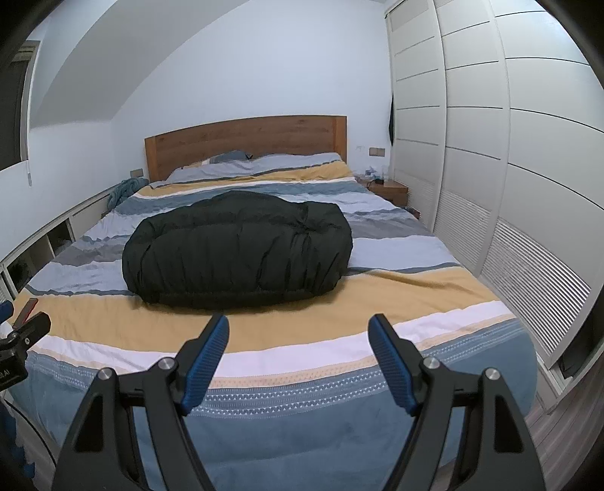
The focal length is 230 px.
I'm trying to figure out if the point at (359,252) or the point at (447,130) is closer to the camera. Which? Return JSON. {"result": "point at (359,252)"}
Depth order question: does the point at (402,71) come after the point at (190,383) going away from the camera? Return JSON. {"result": true}
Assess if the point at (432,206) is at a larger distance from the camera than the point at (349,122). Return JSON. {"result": false}
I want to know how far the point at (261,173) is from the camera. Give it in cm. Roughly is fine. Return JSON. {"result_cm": 161}
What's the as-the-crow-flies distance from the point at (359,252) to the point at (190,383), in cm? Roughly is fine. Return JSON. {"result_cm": 59}
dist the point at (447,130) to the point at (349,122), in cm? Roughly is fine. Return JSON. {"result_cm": 90}
